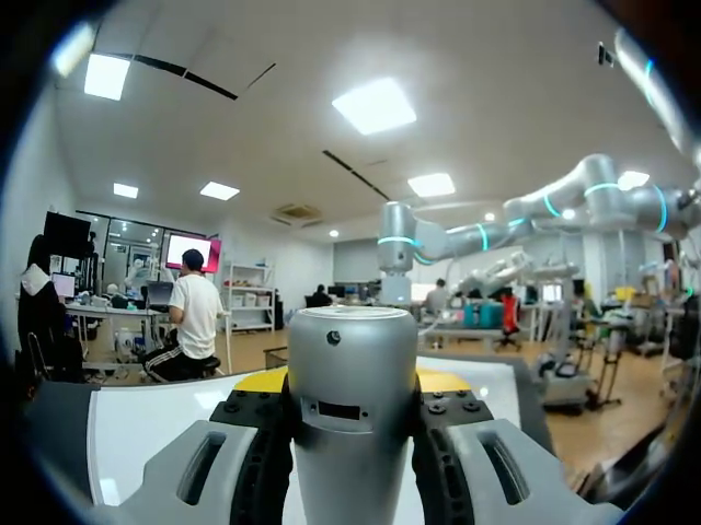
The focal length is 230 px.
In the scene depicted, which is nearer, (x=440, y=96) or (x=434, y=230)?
(x=434, y=230)

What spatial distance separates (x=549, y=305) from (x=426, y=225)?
4293 millimetres

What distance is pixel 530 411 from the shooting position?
0.926 ft

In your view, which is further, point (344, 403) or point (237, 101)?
point (237, 101)

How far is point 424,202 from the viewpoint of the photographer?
391.2 centimetres

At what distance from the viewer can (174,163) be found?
232.8 centimetres

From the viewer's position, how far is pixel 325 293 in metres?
6.011

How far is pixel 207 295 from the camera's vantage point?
1418 millimetres

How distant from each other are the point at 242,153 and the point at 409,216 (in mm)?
2762

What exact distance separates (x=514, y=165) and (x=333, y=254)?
4.883 m

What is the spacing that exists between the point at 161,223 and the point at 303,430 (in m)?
6.263

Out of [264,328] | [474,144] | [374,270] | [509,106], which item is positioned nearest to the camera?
[509,106]

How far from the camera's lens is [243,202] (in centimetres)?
396.6

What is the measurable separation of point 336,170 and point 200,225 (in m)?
4.041

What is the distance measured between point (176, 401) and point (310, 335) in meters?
0.427

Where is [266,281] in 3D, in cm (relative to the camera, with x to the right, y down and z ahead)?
(-206.8, 25.4, 509.9)

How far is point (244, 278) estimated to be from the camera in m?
4.743

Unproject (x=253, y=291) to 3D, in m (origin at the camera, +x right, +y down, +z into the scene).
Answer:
(-2.272, 0.461, 4.788)

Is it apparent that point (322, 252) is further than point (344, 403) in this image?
Yes

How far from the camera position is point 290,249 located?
5710 mm

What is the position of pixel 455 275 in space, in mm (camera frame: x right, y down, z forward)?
(2119, 94, 4670)

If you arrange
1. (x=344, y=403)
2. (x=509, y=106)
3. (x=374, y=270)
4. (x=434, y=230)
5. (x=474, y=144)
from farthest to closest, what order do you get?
(x=374, y=270) > (x=474, y=144) > (x=509, y=106) > (x=434, y=230) > (x=344, y=403)

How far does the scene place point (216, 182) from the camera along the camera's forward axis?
3.047m
